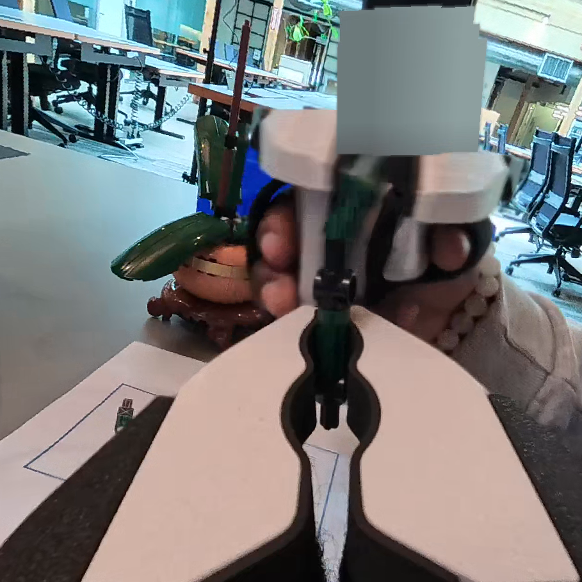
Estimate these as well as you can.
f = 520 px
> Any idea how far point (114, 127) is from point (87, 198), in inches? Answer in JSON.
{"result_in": 153.9}
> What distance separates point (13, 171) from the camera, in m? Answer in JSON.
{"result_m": 0.661}
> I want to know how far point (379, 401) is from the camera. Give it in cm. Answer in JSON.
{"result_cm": 9.1}
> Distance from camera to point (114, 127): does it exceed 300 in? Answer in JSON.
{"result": false}
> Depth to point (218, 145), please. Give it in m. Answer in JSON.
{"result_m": 0.379}
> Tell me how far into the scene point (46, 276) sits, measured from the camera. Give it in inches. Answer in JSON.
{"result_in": 16.6}
